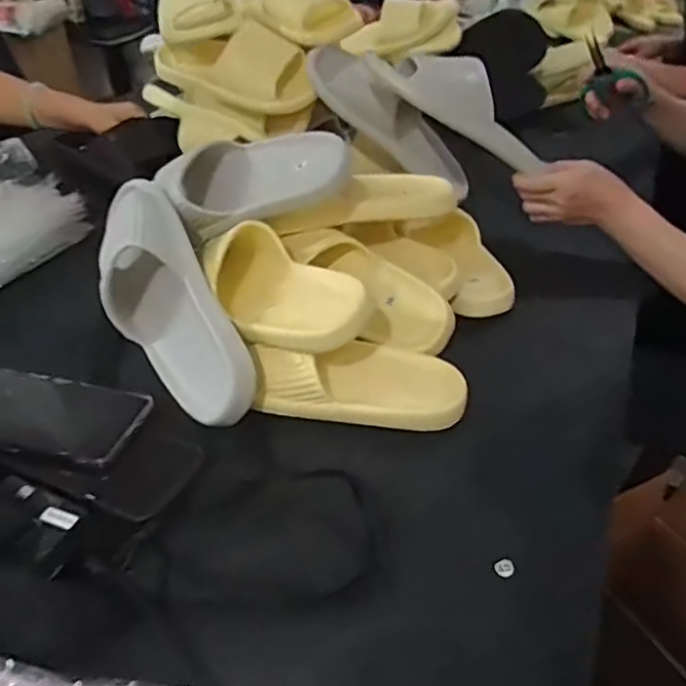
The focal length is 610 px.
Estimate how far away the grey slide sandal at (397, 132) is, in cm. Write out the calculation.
Edge pixels: (312, 51), (466, 197)
Physical size ≈ 29.2 cm
Size in pixels = √((466 − 312)² + (197 − 51)²) = 212 px
Distance from the camera = focal length × physical size ÷ size in pixels = 610 × 29.2 ÷ 212 = 84.0 cm
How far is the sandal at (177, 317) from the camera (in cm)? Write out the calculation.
Edge pixels: (117, 193), (235, 423)
Physical size ≈ 23.3 cm
Size in pixels = √((235 − 117)² + (423 − 193)²) = 259 px
Distance from the camera = focal length × physical size ÷ size in pixels = 610 × 23.3 ÷ 259 = 54.9 cm
